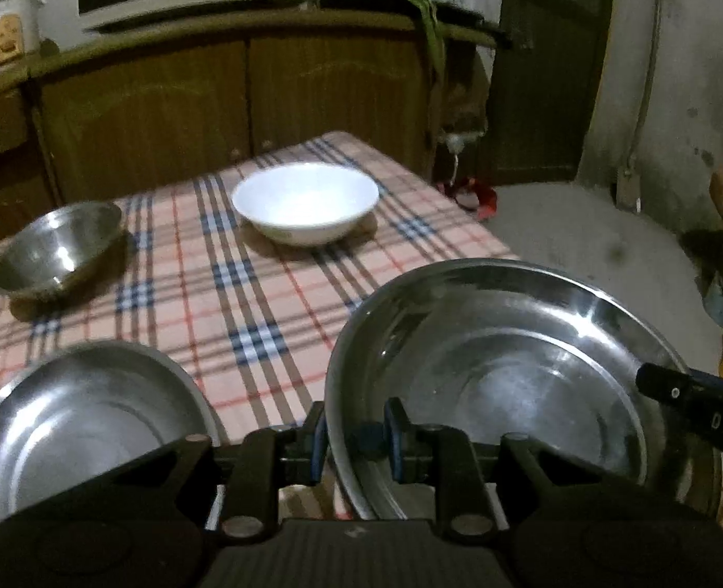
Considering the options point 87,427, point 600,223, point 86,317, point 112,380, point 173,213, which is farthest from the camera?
point 600,223

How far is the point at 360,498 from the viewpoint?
0.376 ft

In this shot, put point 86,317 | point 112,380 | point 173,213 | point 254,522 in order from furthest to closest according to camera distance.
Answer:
1. point 173,213
2. point 86,317
3. point 112,380
4. point 254,522

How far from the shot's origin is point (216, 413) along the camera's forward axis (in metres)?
0.236

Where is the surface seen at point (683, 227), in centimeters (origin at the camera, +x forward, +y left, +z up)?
(158.6, -178.2, 41.0)

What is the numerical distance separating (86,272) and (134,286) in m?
0.052

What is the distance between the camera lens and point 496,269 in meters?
0.227

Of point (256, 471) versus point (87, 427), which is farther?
point (87, 427)

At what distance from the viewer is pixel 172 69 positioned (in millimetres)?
505

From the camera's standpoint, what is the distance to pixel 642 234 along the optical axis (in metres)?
1.557

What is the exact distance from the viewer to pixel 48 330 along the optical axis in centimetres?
27.6

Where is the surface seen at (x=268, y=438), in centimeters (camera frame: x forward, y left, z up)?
(9.5, 2.4, -3.7)

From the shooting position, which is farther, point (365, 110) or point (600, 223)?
point (600, 223)

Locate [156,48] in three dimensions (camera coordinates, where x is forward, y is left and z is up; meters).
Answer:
(0.470, 0.326, 0.404)

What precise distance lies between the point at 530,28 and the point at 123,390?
5.704 feet

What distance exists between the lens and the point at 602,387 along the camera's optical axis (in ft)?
0.639

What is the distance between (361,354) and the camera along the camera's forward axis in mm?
181

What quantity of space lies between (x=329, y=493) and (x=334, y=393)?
0.294 ft

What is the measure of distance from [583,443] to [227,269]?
0.330m

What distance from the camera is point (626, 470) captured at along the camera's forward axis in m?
0.155

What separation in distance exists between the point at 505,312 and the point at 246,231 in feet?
0.972

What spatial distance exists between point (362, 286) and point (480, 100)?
1304 millimetres
